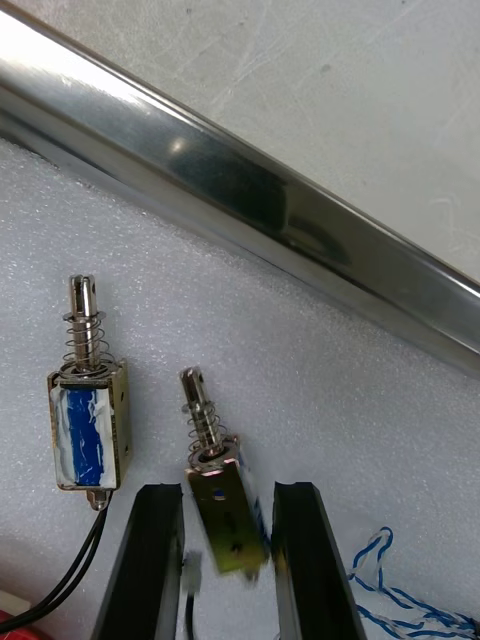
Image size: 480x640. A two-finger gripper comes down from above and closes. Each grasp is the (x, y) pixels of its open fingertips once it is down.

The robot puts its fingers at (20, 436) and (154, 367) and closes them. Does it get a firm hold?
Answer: Yes

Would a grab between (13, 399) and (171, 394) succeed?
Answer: Yes

